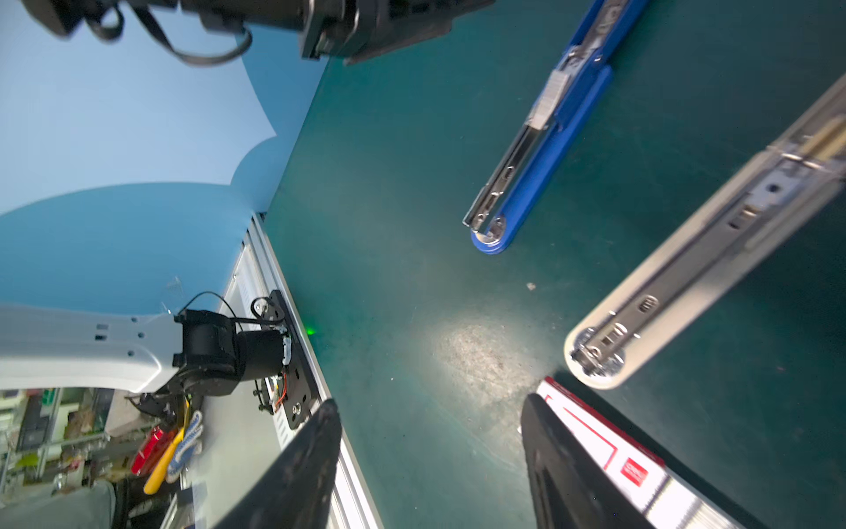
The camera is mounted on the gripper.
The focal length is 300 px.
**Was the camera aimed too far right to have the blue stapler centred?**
No.

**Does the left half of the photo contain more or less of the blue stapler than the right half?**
Less.

